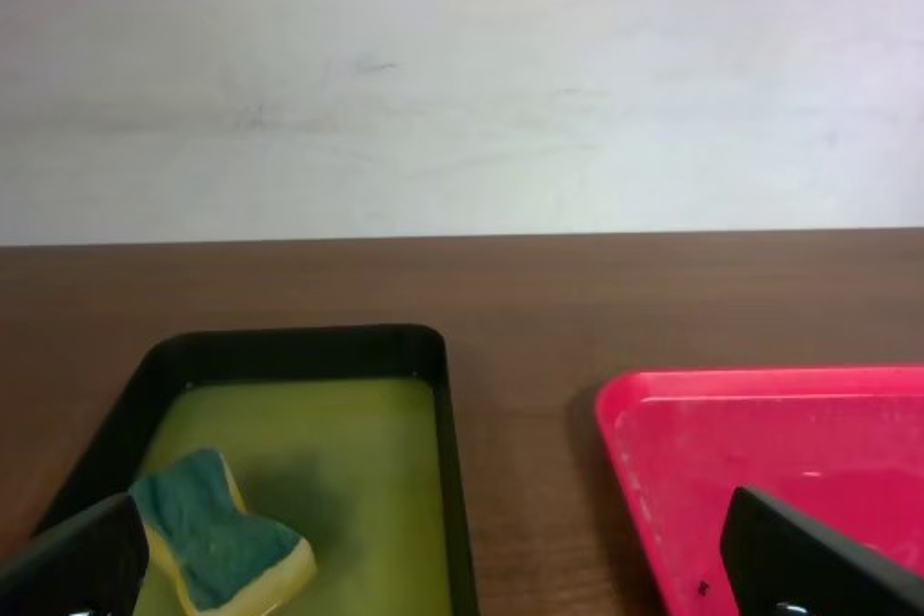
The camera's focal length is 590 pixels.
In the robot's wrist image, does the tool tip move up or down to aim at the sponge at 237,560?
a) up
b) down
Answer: b)
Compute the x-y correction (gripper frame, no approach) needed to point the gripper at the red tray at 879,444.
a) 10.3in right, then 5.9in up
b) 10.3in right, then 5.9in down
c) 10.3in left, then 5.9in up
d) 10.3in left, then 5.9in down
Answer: b)
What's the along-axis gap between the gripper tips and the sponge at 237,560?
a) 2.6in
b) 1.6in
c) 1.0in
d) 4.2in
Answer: d)
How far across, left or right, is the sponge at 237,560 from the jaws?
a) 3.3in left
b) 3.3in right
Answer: a)
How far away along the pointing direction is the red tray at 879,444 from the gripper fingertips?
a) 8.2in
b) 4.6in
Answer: a)
